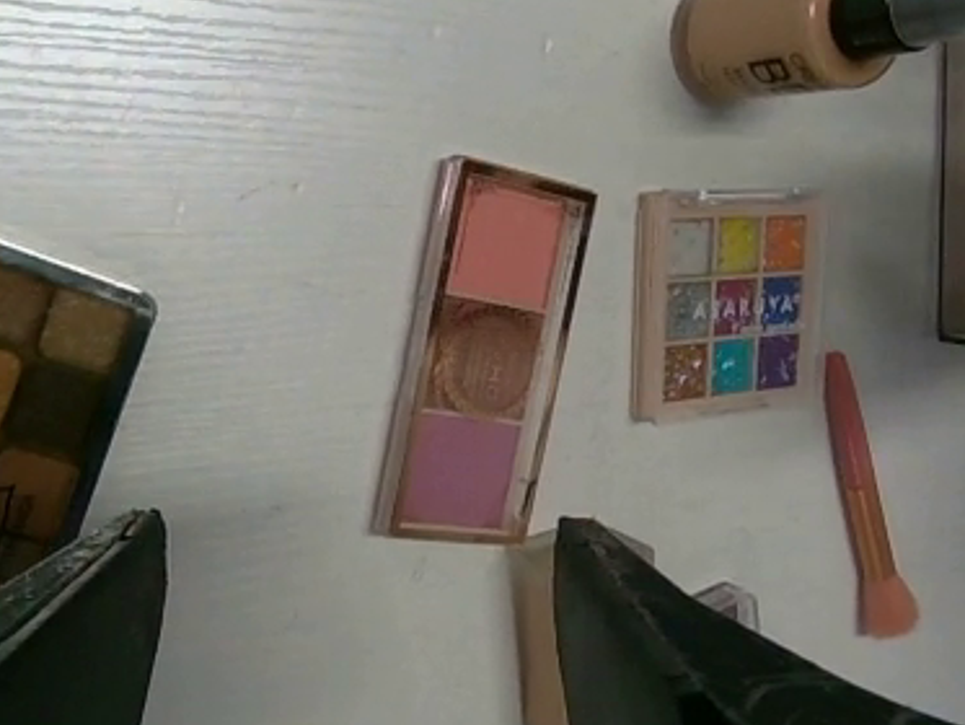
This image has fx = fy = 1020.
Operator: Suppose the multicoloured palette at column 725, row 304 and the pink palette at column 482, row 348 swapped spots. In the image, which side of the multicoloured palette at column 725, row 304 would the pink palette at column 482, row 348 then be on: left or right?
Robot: Right.
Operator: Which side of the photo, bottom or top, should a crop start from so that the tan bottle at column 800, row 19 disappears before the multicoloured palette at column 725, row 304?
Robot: Top.
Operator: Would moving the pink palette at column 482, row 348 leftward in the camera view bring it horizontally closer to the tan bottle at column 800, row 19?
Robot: No.
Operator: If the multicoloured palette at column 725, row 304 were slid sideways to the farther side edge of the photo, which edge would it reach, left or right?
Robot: Left.
